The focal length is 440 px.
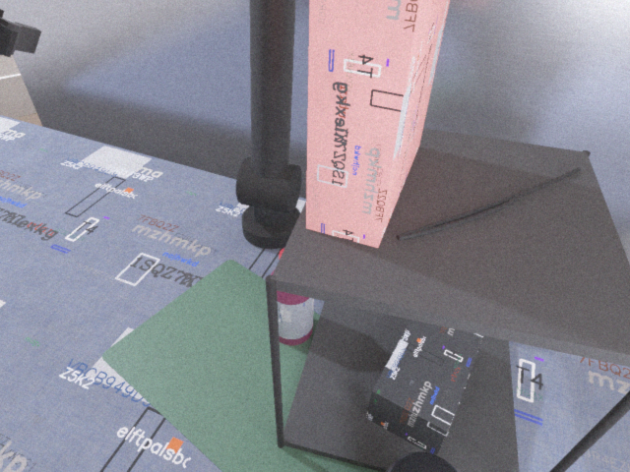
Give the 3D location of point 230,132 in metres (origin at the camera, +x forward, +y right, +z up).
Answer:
(0.972, -0.184, 0.228)

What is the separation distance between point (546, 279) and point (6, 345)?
0.669 meters

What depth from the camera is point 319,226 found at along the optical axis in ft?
1.181

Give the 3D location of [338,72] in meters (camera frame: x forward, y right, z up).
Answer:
(0.272, 0.014, 0.101)

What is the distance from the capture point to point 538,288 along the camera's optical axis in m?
0.324

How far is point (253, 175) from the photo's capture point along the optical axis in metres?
0.697

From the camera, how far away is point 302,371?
22.70 inches

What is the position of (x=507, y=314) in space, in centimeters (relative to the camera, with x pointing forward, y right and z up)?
(30.6, 13.4, -5.5)

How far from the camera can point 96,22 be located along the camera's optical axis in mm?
928

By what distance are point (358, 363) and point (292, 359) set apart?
0.090 meters

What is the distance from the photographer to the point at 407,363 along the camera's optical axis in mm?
513

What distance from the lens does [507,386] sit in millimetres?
566

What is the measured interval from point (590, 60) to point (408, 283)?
20.95 inches

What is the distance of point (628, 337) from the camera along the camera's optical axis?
0.294 meters

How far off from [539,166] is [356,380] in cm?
33.4

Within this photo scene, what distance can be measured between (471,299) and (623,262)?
0.140 metres

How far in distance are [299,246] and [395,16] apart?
0.179 metres

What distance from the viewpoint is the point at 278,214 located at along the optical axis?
74.1 centimetres
